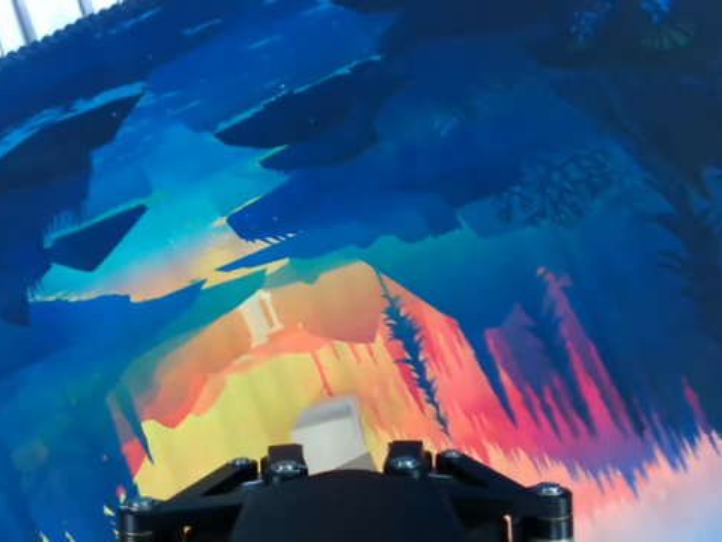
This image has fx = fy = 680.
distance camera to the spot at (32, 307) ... 42.5 centimetres.
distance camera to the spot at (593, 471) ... 43.3 centimetres.
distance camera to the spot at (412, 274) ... 43.3 centimetres.
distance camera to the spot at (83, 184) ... 42.7 centimetres.
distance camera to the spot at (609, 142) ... 43.8 centimetres.
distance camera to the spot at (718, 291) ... 43.8 centimetres.
